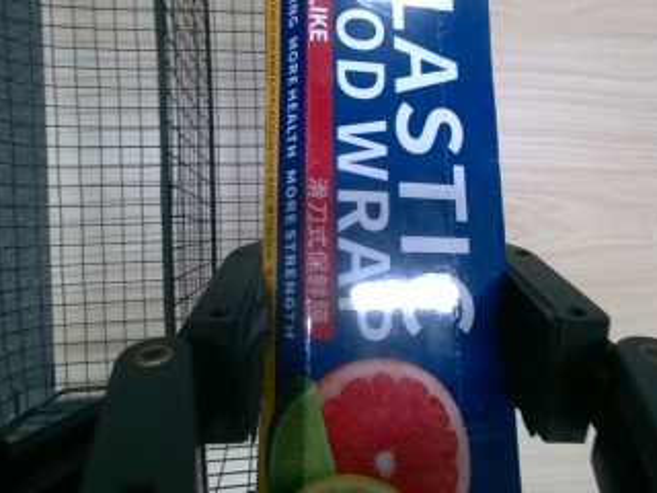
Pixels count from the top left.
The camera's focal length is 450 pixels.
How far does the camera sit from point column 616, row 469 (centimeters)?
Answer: Roughly 6 cm.
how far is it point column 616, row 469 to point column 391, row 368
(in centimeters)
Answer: ~4 cm
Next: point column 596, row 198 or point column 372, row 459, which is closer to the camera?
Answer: That would be point column 372, row 459.
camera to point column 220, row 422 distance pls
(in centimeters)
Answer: The camera is 8 cm from point column 220, row 422.
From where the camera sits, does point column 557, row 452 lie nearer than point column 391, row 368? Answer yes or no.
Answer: No
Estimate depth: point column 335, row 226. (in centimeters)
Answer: Depth: 8 cm.
